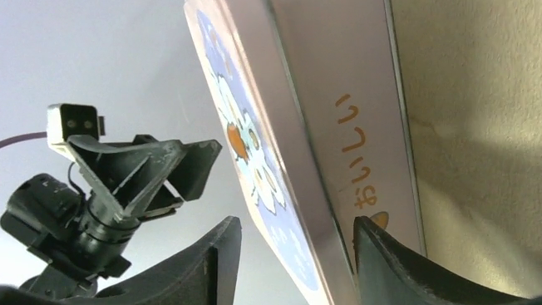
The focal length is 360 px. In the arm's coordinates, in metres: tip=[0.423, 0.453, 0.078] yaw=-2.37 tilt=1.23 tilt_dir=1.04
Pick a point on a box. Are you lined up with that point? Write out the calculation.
Box: pixel (293, 37)
Going straight down, the gripper lands at: (344, 205)
Offset right in the picture ≈ -0.045 m
Offset up in the picture ≈ 0.052 m
Picture right, in the arm's axes = (cos(yaw), sin(yaw)) = (cos(-2.37), sin(-2.37)) = (-0.717, -0.697)
Picture up, in the arm's axes = (-sin(yaw), cos(yaw)) = (0.697, -0.717)
Move = offset right × picture right + offset up × picture up = -0.045 × (-0.717, -0.697) + 0.052 × (0.697, -0.717) = (0.069, -0.006) m
Target = tip + move = (0.423, 0.453) + (0.069, -0.006) = (0.492, 0.447) m
Distance to move = √(0.069² + (-0.006)²) = 0.069 m
Lined up (within 0.02 m)? 0.069 ≥ 0.02, so no
